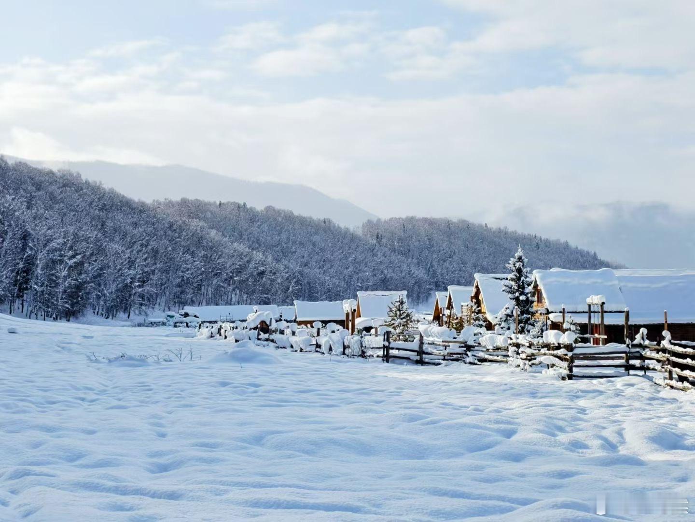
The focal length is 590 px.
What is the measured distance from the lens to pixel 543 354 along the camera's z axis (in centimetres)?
1970

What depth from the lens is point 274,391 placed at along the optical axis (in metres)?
13.0

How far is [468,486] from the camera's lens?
20.1 feet

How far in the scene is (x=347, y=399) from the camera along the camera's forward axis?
12.2 m

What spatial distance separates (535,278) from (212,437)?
1222 inches

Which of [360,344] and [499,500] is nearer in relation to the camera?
[499,500]

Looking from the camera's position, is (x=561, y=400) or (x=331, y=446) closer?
(x=331, y=446)

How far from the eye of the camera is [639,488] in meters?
6.16

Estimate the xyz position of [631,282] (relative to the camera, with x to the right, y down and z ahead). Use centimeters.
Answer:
(1673, 127, 3453)

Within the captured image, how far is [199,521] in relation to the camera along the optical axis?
4.95 metres

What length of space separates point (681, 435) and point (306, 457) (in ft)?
19.7

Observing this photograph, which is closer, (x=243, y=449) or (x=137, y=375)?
(x=243, y=449)

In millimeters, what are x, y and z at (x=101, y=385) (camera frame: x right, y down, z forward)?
(-5520, 2784, 13133)

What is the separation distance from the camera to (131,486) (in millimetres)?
5859

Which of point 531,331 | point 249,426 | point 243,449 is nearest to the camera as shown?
point 243,449

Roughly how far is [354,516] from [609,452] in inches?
183

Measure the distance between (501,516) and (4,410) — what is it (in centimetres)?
835

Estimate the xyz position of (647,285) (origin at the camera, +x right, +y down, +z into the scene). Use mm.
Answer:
(17543, 1454, 34281)

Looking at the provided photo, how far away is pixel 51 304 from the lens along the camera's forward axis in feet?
240

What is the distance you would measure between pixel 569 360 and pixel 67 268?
7196cm

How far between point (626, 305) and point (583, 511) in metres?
30.7

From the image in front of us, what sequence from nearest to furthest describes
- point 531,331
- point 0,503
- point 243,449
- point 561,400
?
point 0,503, point 243,449, point 561,400, point 531,331

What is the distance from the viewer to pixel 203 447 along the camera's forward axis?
25.3 feet
